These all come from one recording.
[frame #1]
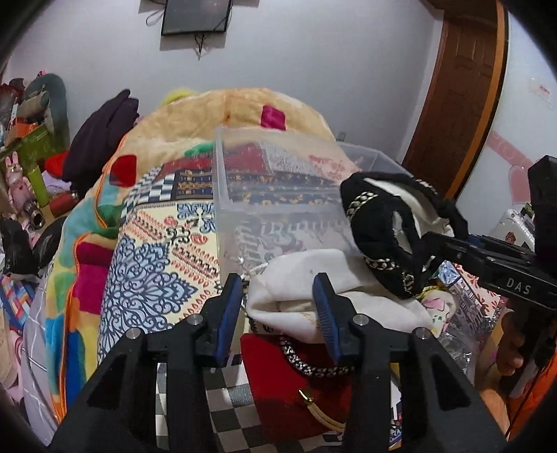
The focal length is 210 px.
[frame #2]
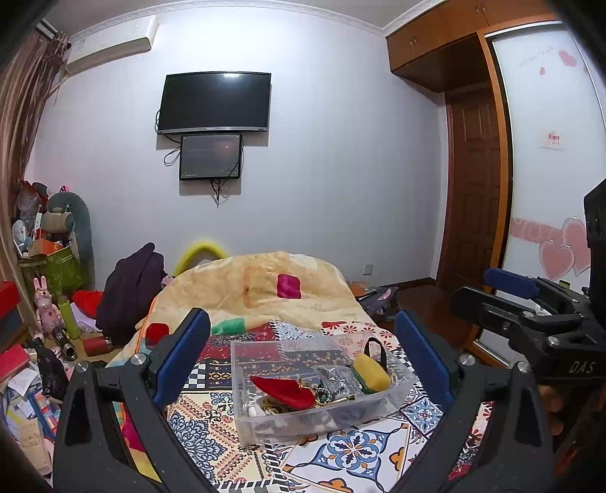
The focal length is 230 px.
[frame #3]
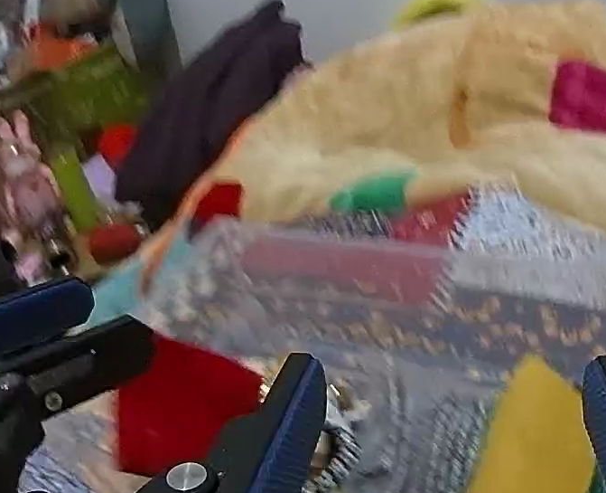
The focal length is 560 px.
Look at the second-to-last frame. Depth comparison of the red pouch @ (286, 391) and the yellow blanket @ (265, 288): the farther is the yellow blanket.
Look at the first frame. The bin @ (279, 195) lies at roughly 27.1 centimetres from the camera.
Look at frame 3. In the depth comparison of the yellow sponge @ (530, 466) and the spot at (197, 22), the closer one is the yellow sponge @ (530, 466).
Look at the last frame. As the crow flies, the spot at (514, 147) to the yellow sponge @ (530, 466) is 45.1 centimetres.
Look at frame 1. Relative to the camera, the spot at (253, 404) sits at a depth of 9.5 centimetres.
